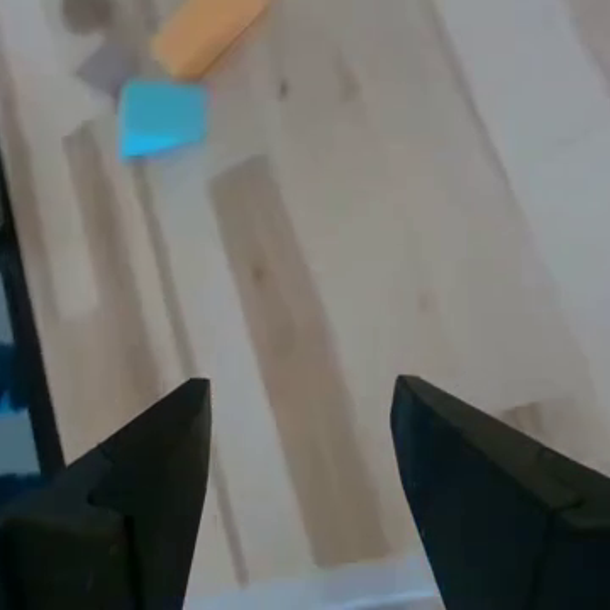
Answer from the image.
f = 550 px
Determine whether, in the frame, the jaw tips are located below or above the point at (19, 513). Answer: above
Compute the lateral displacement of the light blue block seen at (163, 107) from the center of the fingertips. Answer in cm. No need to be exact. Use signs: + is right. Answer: -6
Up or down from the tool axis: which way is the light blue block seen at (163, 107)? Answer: up
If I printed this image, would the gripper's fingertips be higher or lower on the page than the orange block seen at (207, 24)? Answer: lower
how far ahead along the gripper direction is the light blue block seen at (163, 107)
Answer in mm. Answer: 214
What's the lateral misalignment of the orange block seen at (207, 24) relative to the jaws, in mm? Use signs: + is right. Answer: -33
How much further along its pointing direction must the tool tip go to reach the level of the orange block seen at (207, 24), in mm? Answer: 219
